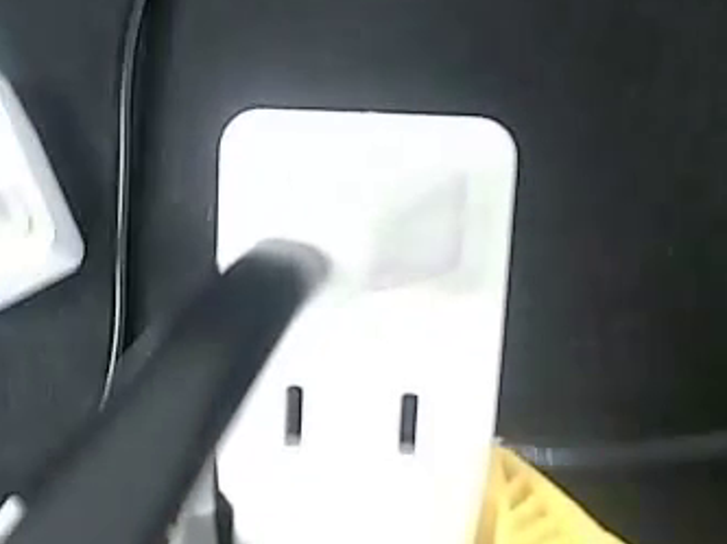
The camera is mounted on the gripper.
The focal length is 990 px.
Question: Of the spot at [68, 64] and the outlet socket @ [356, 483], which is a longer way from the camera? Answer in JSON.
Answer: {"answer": "spot at [68, 64]"}

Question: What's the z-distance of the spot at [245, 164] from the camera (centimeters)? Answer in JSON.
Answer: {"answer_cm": 10.9}

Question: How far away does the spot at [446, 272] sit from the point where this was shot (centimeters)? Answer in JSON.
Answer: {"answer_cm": 10.6}

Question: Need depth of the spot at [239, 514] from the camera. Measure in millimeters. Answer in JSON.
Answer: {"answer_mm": 112}

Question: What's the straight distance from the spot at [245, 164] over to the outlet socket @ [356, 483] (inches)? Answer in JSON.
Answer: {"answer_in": 1.5}

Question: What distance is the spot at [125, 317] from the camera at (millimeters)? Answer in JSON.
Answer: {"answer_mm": 210}

